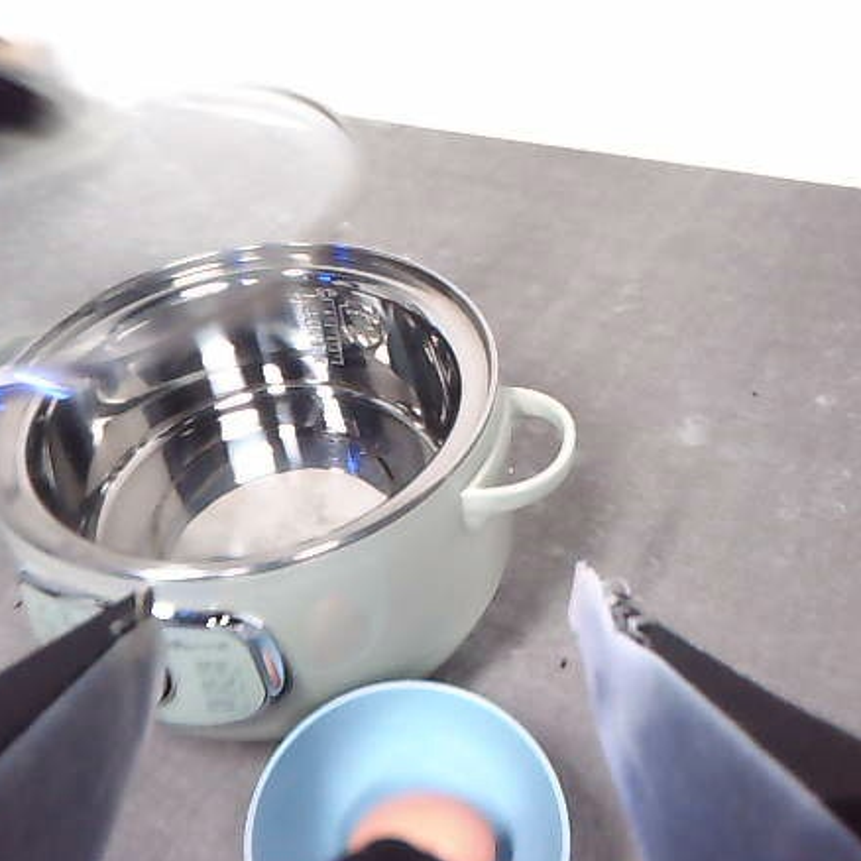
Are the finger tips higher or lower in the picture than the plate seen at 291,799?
Higher

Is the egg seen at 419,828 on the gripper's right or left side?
Right

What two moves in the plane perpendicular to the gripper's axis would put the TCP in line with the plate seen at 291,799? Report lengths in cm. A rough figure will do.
3 cm to the left and 19 cm down

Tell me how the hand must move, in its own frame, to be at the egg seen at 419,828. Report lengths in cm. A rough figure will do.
2 cm to the right, 20 cm down and 15 cm forward

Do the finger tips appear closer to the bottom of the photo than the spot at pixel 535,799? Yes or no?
No

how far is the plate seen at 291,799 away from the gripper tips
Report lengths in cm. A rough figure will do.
25 cm

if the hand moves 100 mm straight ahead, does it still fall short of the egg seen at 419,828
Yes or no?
Yes

